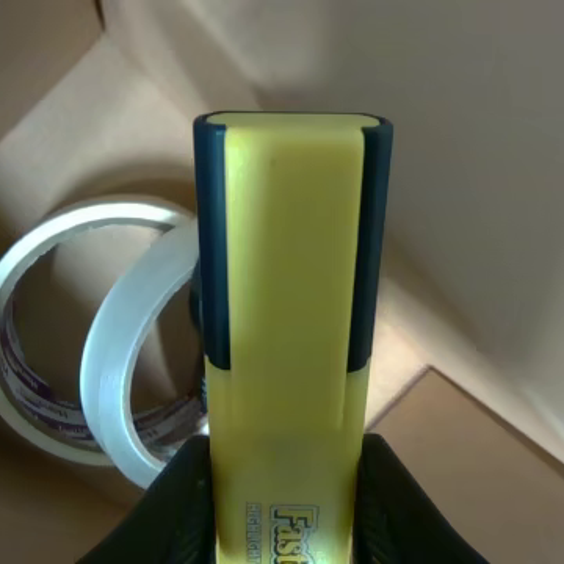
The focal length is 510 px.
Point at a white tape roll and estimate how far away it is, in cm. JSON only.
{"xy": [141, 292], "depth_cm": 14.2}
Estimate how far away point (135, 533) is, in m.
0.060
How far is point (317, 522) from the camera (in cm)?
7.7
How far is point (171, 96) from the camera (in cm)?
16.4
